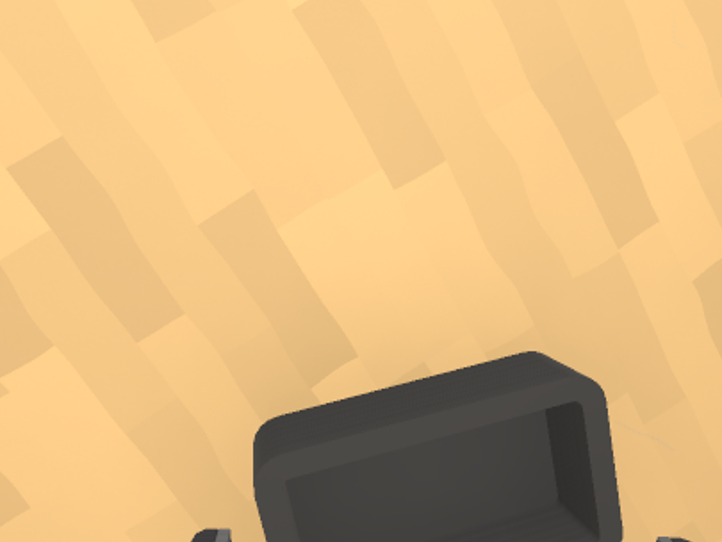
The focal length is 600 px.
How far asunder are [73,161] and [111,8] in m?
0.037

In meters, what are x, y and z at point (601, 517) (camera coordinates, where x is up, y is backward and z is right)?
(-0.065, -0.154, 0.063)

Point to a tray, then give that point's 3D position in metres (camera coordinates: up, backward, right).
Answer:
(435,496), at (-0.065, -0.169, 0.022)

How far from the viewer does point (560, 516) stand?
17.0 centimetres

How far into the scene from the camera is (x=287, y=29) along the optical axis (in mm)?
150

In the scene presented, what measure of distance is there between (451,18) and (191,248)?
0.089 metres

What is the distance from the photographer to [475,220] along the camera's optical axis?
0.165 m

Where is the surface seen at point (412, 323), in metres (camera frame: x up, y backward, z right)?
(-0.015, -0.165, 0.014)

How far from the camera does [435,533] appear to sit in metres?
0.171

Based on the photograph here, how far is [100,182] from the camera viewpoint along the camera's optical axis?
14.6cm

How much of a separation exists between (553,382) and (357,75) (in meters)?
0.091

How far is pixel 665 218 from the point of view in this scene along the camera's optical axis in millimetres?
175

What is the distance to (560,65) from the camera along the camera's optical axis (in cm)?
16.4

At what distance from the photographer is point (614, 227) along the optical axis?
173 millimetres
